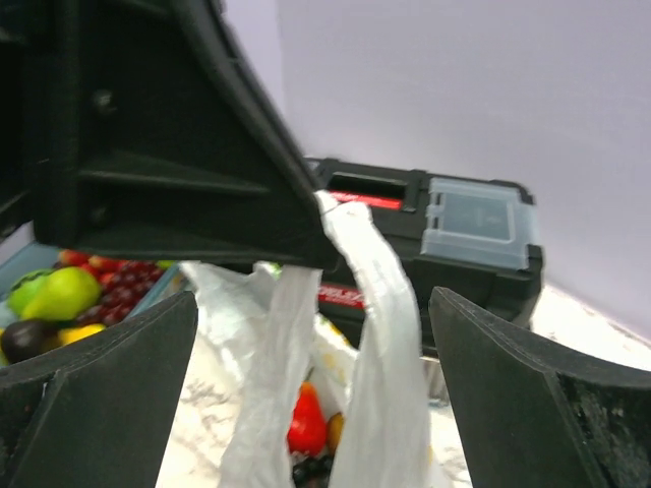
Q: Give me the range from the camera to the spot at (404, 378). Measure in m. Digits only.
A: 0.129
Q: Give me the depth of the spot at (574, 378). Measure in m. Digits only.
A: 0.066
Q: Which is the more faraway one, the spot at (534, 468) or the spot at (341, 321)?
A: spot at (341, 321)
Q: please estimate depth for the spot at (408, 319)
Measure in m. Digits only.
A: 0.126
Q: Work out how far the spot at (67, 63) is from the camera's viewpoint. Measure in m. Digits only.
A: 0.080
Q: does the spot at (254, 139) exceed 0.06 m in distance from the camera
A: Yes
